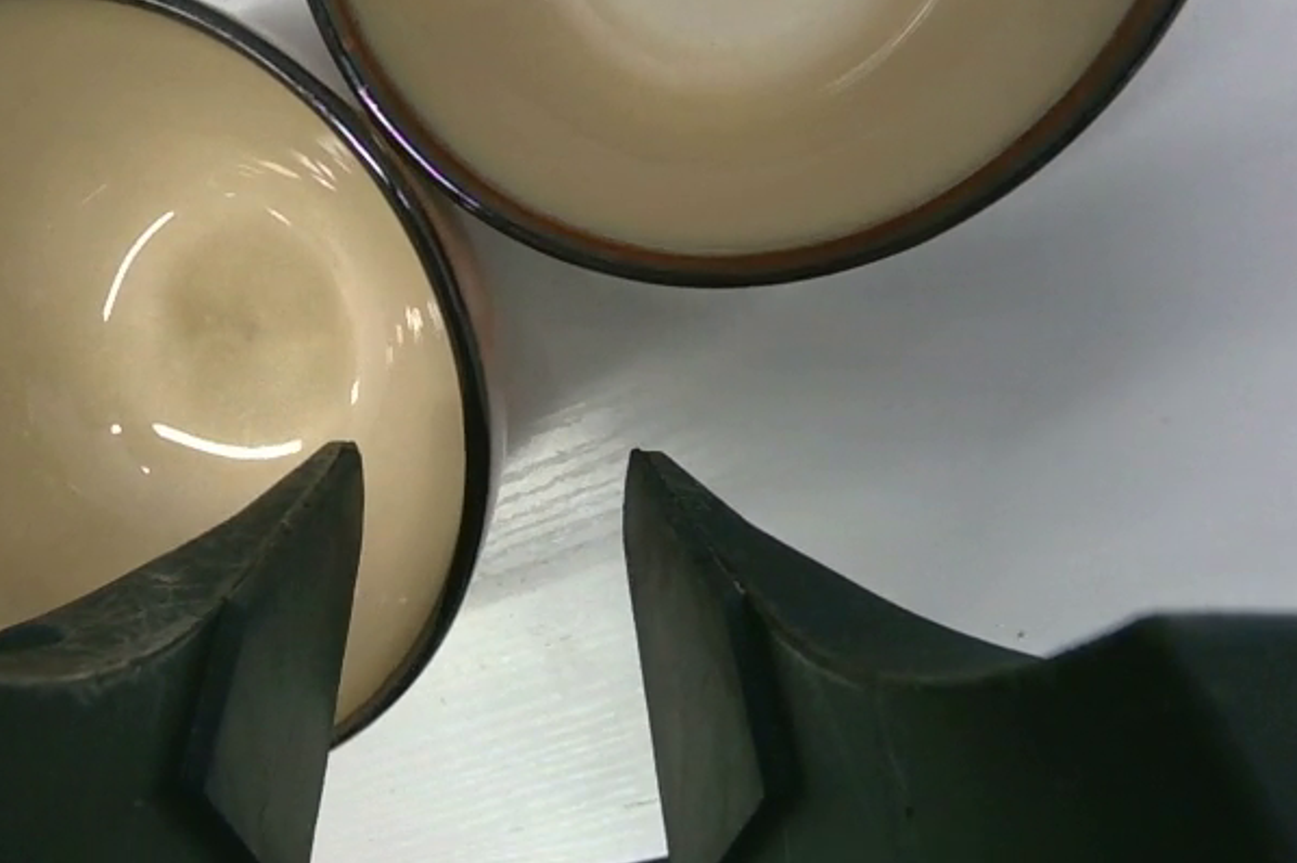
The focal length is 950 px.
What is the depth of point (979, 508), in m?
0.182
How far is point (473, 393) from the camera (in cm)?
12.8
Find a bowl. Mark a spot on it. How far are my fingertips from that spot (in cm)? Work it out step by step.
Where the fingertips would meet: at (490, 461), depth: about 14.9 cm
Bowl: at (723, 44), depth: about 16.2 cm
Forward = object depth - fingertip depth = 16.2 - 14.9 = 1.3 cm
Right of the fingertips: about 4.0 cm
Down from the fingertips: about -7.0 cm
Distance = sqrt(forward^2 + right^2 + down^2) = sqrt(1.3^2 + 4.0^2 + (-7.0)^2) = 8.2 cm
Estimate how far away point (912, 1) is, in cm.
14.6
